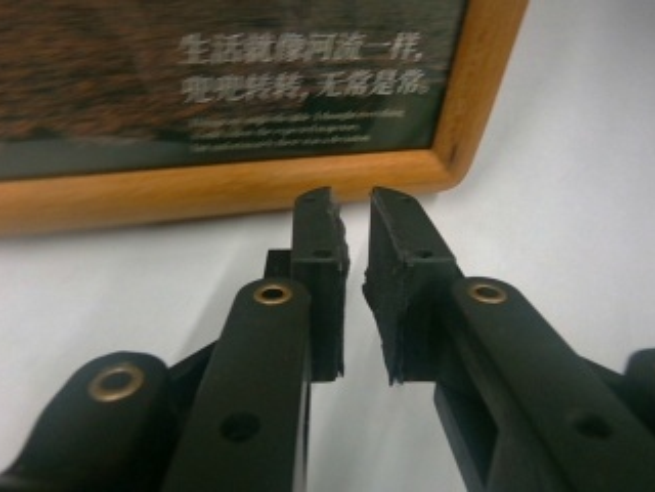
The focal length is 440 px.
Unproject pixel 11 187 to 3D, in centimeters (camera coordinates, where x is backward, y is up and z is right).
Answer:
(-10.8, 1.5, -7.9)

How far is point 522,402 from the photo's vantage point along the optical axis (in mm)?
48

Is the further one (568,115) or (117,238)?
(568,115)

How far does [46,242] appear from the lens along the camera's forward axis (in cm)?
12.0

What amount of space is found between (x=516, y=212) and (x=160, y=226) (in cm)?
11.4

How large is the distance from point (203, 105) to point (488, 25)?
0.235 feet

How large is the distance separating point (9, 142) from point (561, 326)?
0.158 m

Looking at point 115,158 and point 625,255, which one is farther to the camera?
point 625,255

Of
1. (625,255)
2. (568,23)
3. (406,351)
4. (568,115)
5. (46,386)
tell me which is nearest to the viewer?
(406,351)

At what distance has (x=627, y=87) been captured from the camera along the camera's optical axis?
0.186 metres

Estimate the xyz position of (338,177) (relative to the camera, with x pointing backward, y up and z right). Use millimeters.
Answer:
(-127, 20, 3)

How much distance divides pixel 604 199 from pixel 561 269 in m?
0.037

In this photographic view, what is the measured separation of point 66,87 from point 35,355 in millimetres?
65

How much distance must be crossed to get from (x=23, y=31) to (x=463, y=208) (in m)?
0.126

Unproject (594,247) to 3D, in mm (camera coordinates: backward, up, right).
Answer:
(-149, 0, 89)

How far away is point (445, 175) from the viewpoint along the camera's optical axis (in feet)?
0.440

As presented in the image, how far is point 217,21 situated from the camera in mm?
96

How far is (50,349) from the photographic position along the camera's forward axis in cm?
10.9

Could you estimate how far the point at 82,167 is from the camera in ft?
0.365

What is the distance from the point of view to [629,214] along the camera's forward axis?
15.7cm

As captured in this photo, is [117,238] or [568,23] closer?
[117,238]

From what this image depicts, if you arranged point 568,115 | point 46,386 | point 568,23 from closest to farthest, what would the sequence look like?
point 46,386 < point 568,115 < point 568,23

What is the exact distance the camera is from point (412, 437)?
11.4 cm
